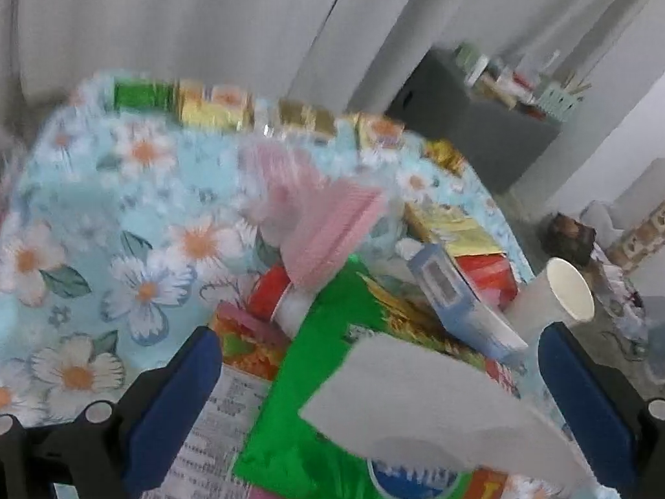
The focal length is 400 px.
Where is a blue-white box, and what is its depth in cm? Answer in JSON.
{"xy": [457, 307], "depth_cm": 26.3}
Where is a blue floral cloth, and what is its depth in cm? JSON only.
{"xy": [76, 262], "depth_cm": 22.5}
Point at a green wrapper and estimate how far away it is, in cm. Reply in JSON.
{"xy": [291, 423], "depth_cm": 19.7}
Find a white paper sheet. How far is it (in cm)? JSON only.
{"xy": [429, 403], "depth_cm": 19.4}
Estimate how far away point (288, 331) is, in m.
0.270
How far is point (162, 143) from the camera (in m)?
0.335
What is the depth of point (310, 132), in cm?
44.9
